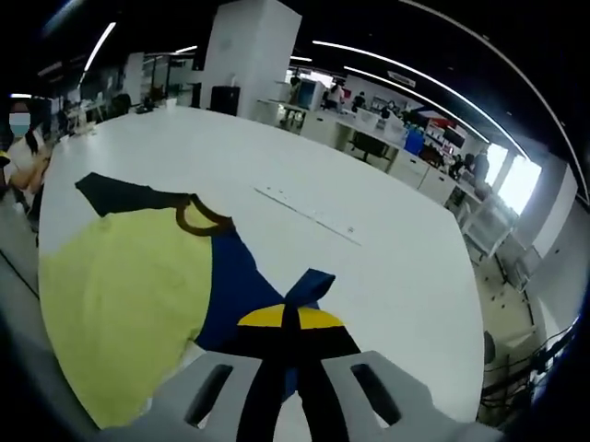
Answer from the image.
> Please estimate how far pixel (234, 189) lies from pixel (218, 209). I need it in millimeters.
roughly 92 mm
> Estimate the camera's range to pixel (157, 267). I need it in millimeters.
Depth: 253 mm.
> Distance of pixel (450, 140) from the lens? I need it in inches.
Somewhere near 125.6 in.
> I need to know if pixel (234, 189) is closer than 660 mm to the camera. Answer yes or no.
Yes.
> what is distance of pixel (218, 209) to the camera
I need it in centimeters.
39.8 cm from the camera.
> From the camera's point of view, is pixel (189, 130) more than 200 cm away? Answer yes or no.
No.
